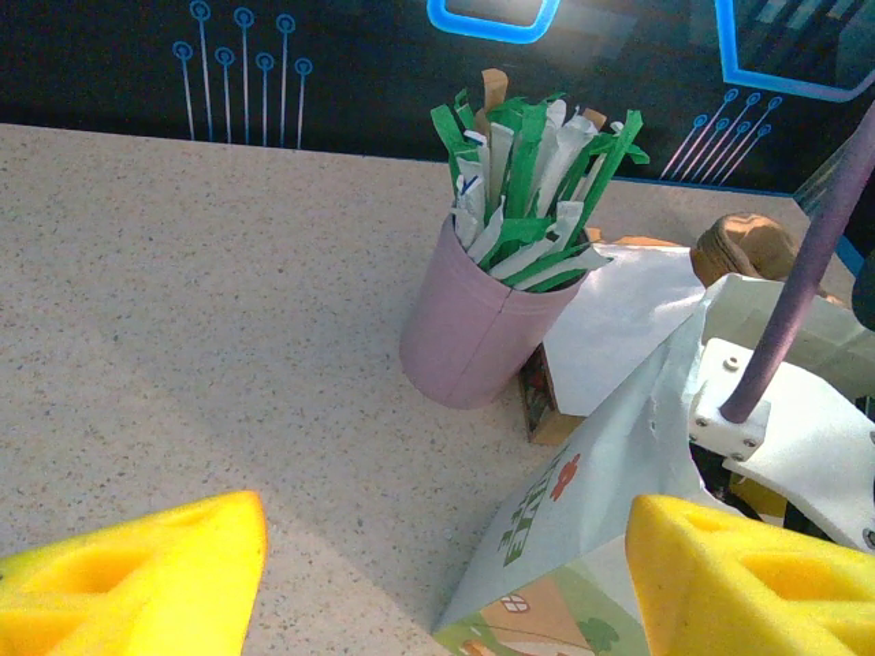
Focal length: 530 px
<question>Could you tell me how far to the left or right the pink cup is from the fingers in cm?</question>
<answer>right: 1.9 centimetres</answer>
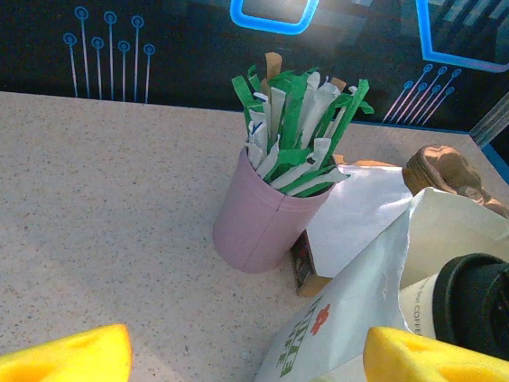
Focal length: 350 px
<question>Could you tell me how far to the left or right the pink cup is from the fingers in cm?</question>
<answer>right: 1.4 centimetres</answer>
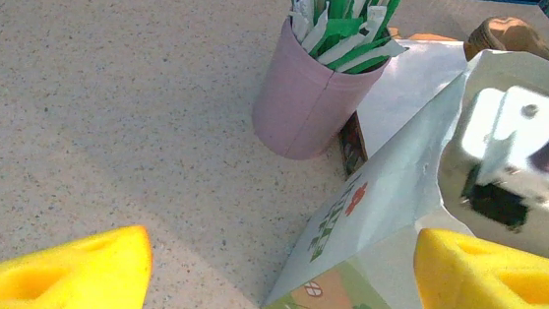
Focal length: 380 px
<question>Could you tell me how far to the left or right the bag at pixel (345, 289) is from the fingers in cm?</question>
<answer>right: 3.5 centimetres</answer>
